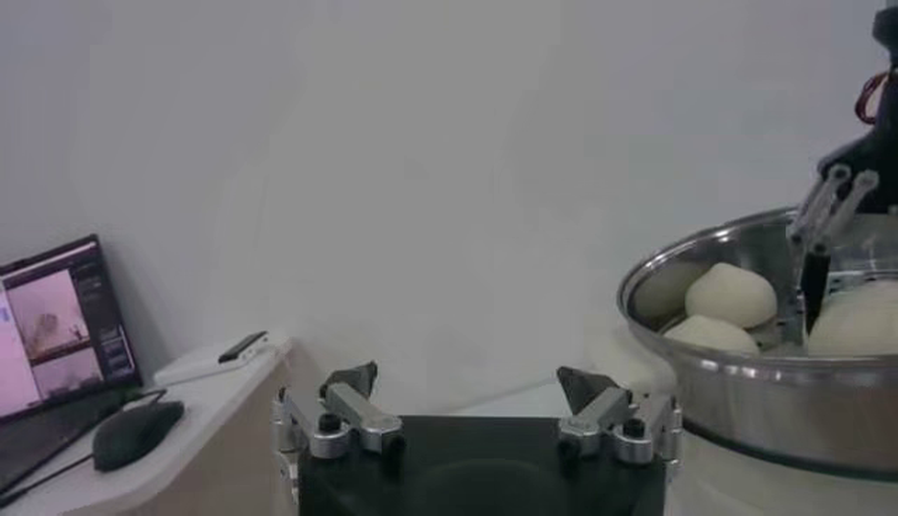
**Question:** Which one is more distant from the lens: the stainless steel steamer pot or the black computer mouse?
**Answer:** the black computer mouse

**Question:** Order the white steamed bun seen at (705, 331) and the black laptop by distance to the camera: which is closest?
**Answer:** the white steamed bun

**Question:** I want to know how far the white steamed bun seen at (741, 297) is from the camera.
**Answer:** ~43.0 centimeters

